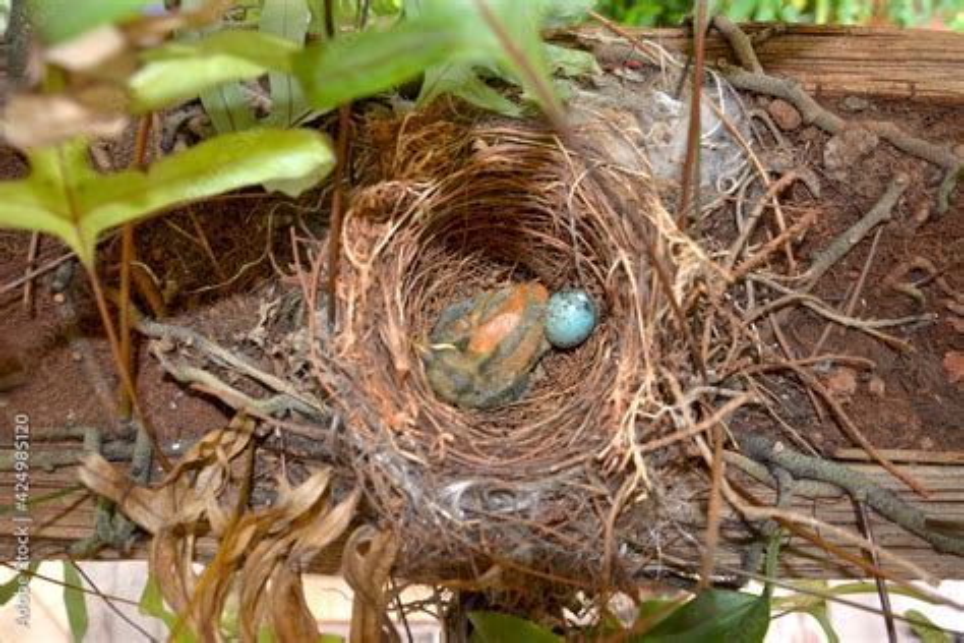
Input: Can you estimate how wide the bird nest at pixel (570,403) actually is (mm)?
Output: That'd be about 146 mm.
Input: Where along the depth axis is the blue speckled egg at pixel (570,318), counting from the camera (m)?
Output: It's about 0.597 m away.
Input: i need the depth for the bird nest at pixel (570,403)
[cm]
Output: Maybe 56.9 cm.
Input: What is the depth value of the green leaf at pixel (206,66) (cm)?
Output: Roughly 42.9 cm.
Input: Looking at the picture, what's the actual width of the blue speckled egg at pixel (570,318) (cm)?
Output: 2.0 cm
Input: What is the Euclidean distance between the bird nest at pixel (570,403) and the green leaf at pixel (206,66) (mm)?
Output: About 204 mm, straight-line.
